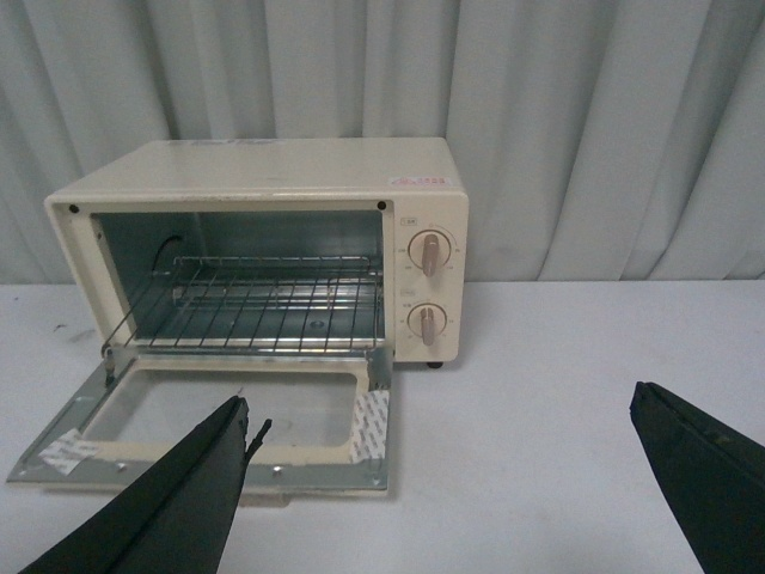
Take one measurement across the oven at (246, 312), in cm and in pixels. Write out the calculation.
True size ≈ 34.7 cm
Opposite edges: (90, 307), (459, 320)
Size in pixels = sqrt((459 - 90)^2 + (320 - 307)^2) = 369 px
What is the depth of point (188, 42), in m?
0.526
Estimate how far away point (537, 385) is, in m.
0.498
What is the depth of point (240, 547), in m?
0.339
